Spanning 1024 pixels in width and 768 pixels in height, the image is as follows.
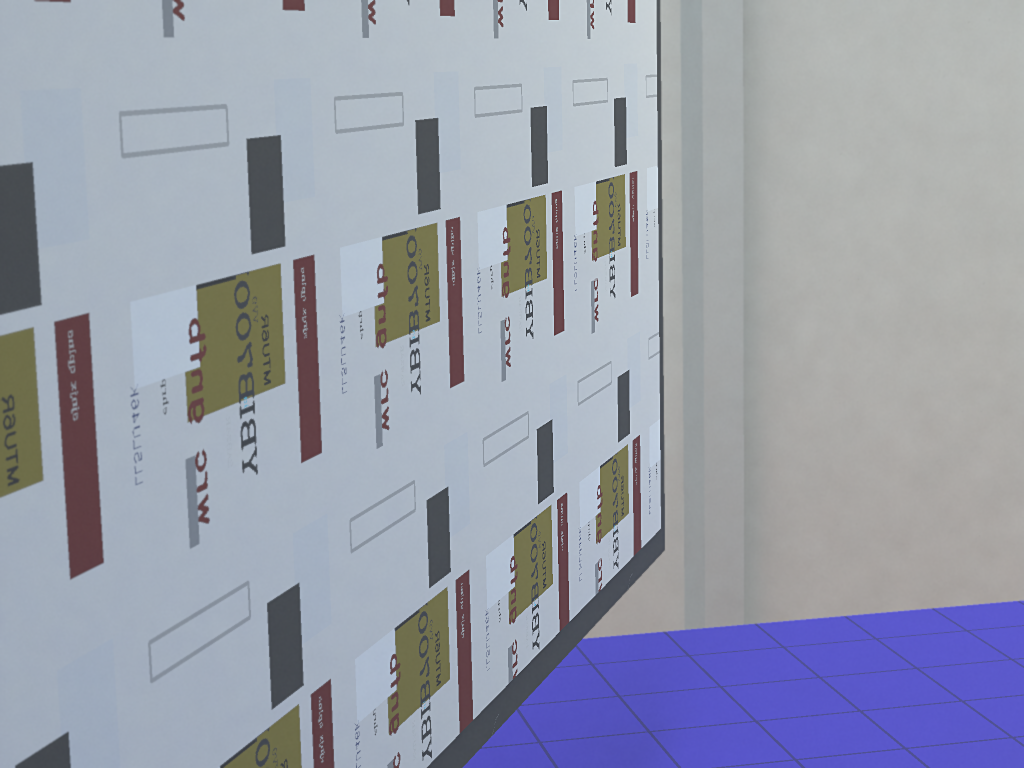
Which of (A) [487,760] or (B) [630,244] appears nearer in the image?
(B) [630,244]

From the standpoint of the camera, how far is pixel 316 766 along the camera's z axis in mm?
436

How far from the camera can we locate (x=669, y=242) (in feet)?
9.720

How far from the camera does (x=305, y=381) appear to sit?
0.423m

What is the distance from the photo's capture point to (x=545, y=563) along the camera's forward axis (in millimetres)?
604

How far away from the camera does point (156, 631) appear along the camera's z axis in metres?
0.361

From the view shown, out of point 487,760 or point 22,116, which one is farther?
point 487,760

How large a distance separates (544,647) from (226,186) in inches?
10.38

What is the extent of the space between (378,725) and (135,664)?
0.127m

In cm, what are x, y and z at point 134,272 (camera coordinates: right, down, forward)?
(-6.8, -2.0, 34.9)

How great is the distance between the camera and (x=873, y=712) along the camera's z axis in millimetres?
841

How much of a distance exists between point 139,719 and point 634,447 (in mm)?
372

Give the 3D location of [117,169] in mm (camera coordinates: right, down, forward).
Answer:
(-70, -38, 342)

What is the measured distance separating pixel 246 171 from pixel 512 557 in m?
0.210

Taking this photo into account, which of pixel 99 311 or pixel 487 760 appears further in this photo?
pixel 487 760

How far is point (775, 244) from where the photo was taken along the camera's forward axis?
2883 mm

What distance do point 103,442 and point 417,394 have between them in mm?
158

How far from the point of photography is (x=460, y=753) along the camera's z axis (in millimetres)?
533

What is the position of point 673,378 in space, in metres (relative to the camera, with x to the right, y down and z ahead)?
(0.251, -0.009, 2.996)

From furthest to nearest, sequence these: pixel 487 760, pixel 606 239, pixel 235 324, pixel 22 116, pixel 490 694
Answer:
pixel 487 760, pixel 606 239, pixel 490 694, pixel 235 324, pixel 22 116

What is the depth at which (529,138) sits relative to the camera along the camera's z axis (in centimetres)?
57.4

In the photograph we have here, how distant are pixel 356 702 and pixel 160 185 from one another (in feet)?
0.502

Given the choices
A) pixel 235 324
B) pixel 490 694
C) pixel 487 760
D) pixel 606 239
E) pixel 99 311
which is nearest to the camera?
pixel 99 311
